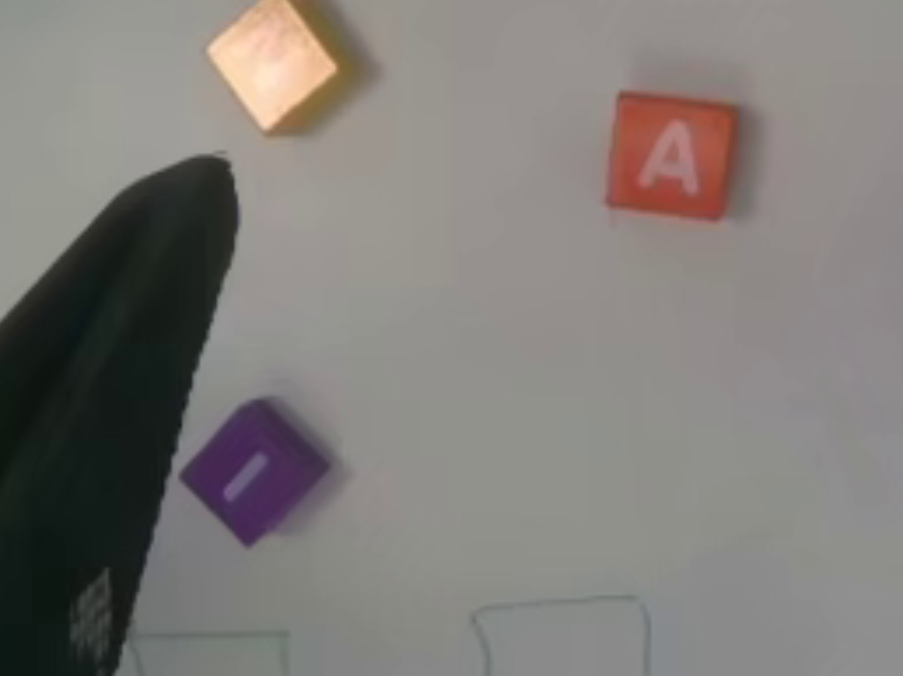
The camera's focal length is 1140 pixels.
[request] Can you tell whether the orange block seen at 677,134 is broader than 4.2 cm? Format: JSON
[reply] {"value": false}
